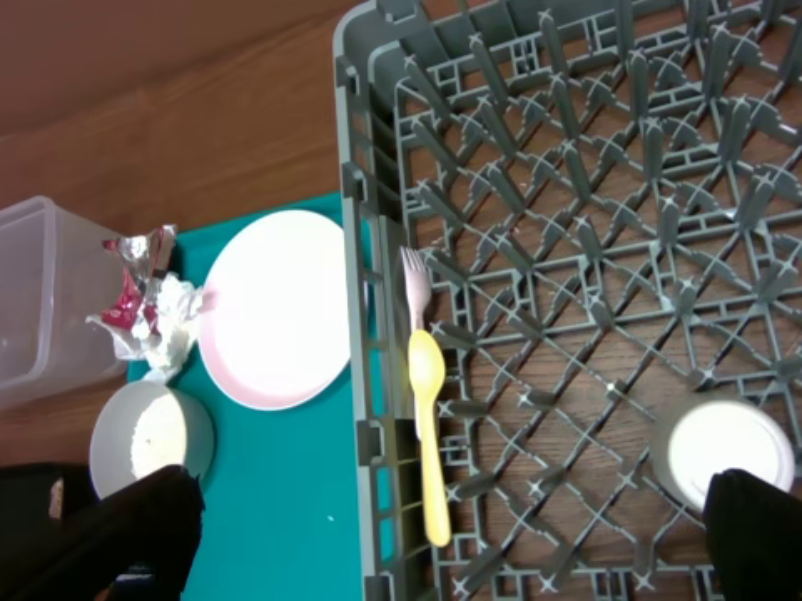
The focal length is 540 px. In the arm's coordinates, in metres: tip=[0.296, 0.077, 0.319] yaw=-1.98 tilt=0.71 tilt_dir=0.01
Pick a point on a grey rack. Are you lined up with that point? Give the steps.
Grey rack: at (677, 176)
Going straight down, the gripper lands at: (598, 435)
Error right in the picture ≈ 0.067 m
Error up in the picture ≈ 0.190 m
Picture right, in the arm's axes = (cos(yaw), sin(yaw)) = (cos(-1.98), sin(-1.98)) = (-0.398, -0.917)
Picture up, in the arm's axes = (-sin(yaw), cos(yaw)) = (0.917, -0.398)
Move = error right * picture right + error up * picture up = 0.067 * (-0.398, -0.917) + 0.190 * (0.917, -0.398) = (0.148, -0.137) m
New position = tip + move = (0.296, 0.077) + (0.148, -0.137) = (0.444, -0.060) m
Length of the move = sqrt(0.148^2 + (-0.137)^2) = 0.202 m
Lined up (within 0.02 m)? 0.202 >= 0.02, so no
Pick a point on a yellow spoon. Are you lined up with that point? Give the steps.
Yellow spoon: at (425, 353)
Going straight down, the gripper lands at: (598, 435)
Error right in the picture ≈ -0.118 m
Error up in the picture ≈ 0.058 m
Picture right, in the arm's axes = (cos(yaw), sin(yaw)) = (cos(-1.98), sin(-1.98)) = (-0.398, -0.917)
Picture up, in the arm's axes = (-sin(yaw), cos(yaw)) = (0.917, -0.398)
Move = error right * picture right + error up * picture up = -0.118 * (-0.398, -0.917) + 0.058 * (0.917, -0.398) = (0.100, 0.085) m
New position = tip + move = (0.296, 0.077) + (0.100, 0.085) = (0.396, 0.162) m
Length of the move = sqrt(0.100^2 + 0.085^2) = 0.131 m
Lined up (within 0.02 m)? 0.131 >= 0.02, so no
